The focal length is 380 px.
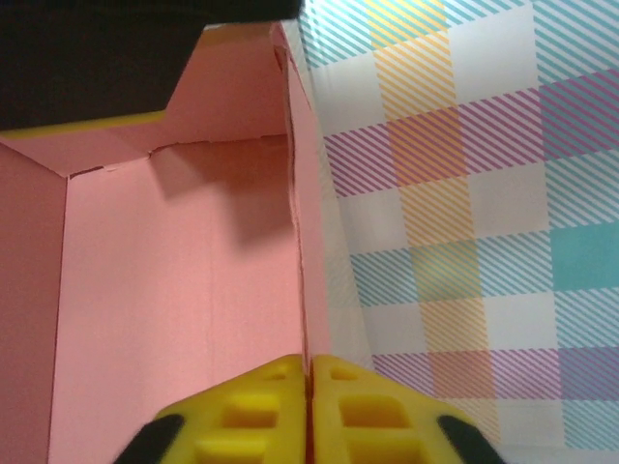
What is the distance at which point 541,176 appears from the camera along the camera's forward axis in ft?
1.512

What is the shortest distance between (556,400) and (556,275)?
0.660 ft

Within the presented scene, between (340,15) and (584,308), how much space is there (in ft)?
1.612

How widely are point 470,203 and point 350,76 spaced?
22.6 centimetres

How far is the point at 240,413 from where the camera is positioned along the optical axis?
72 millimetres

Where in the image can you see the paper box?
(175,290)

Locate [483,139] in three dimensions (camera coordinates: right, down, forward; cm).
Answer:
(21.9, -11.5, 46.6)

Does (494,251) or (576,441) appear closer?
(494,251)

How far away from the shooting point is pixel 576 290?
0.492 m

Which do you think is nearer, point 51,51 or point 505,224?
point 51,51

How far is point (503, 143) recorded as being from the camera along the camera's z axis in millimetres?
461

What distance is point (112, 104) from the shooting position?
8.1 cm

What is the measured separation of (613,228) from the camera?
1.499ft

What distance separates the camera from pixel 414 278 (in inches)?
21.62

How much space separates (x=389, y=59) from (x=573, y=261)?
347 millimetres

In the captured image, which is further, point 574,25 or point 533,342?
point 533,342

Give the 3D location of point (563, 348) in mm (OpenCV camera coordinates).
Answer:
(358, 159, 521)

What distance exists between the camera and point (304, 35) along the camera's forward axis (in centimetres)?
48.3
